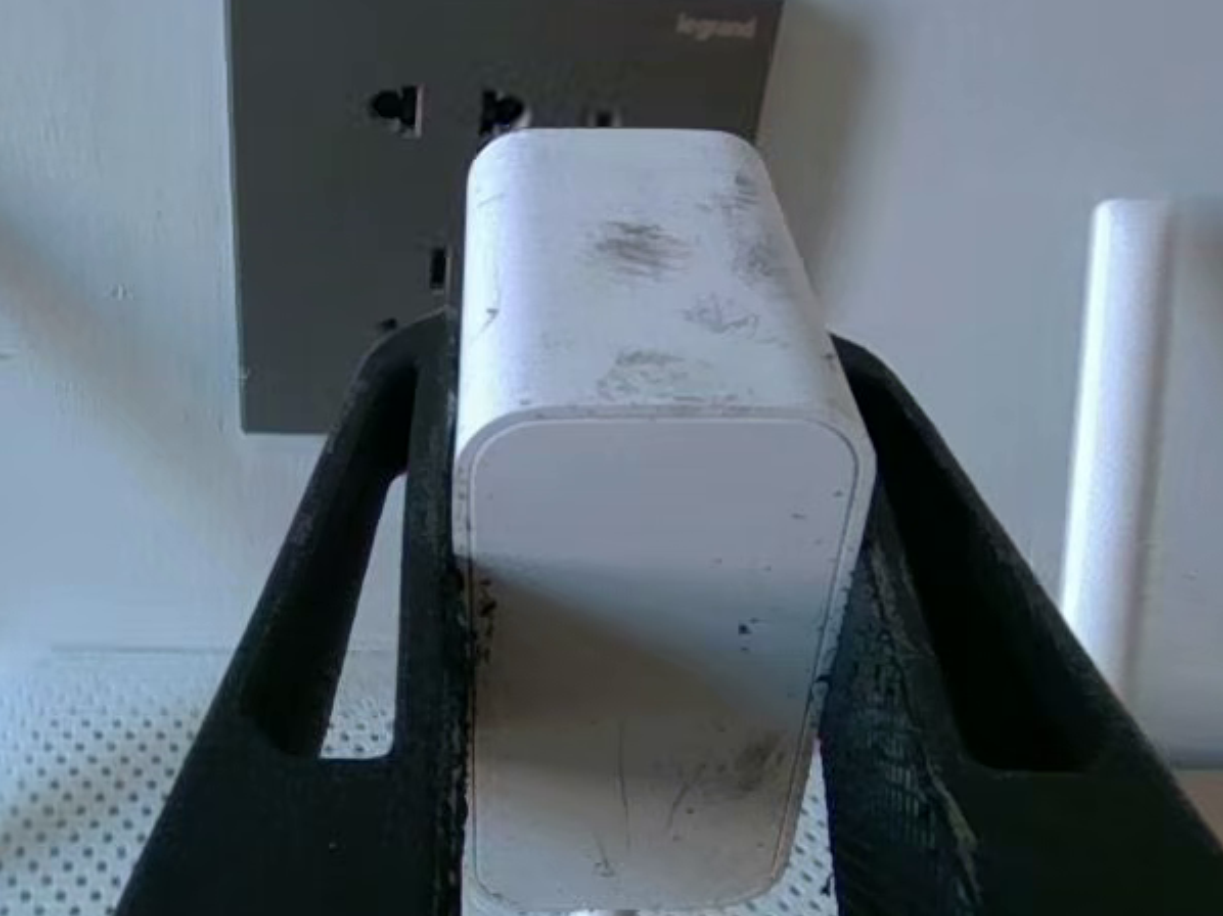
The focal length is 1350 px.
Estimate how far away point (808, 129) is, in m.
0.234
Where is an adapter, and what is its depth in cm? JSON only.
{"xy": [653, 487], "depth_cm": 9.3}
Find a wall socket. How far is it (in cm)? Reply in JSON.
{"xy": [346, 203], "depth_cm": 22.5}
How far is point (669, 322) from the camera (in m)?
0.098
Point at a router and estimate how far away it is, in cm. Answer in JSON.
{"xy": [19, 876], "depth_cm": 25.2}
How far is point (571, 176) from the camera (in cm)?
11.7
